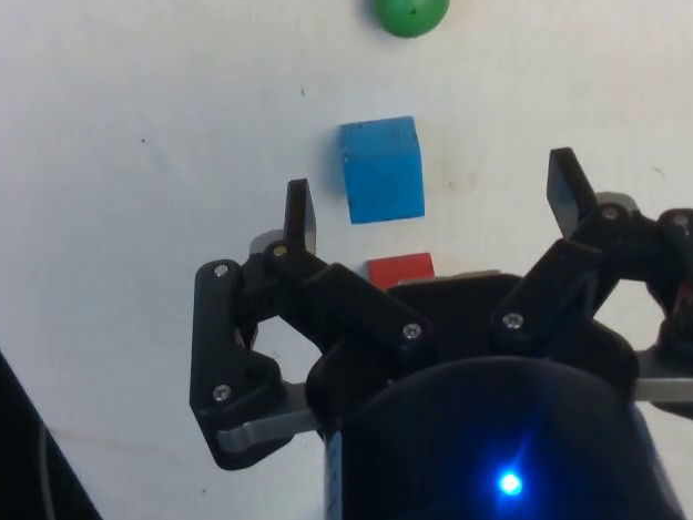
> Does the blue cube at pixel 380,169 lie beyond 100 cm of the camera?
No.
> What's the depth to the surface at 464,67?
43.1 cm.
> What is the depth value of the red cube at pixel 400,271?
I'd estimate 50.9 cm.
> Can you tell how much farther the camera is from the surface at 161,327 than from the surface at 497,136?
10.0 cm.
> Please estimate how far the blue cube at pixel 380,169 lies from the surface at 161,327.
About 25.5 cm.
> Between the surface at 313,131 and the surface at 26,309, which is nearer the lens?
I'd say the surface at 313,131.
> what depth is the surface at 63,139 at
The camera is 45.4 cm from the surface at 63,139.
> What distance separates the red cube at pixel 400,271 from the surface at 497,136?
12.0 cm
